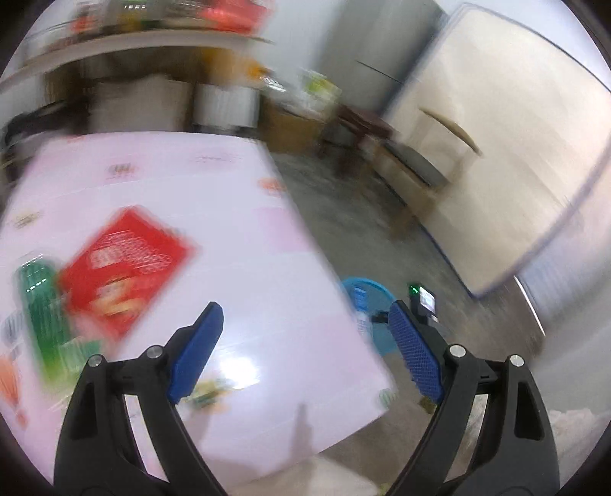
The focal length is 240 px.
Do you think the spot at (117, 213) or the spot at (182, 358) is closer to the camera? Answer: The spot at (182, 358).
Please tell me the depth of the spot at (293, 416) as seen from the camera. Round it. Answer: Approx. 20 cm.
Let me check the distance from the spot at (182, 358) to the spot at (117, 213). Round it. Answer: Approx. 32 cm.
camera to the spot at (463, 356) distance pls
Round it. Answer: Approx. 6 cm.
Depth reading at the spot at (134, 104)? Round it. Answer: Approx. 76 cm.
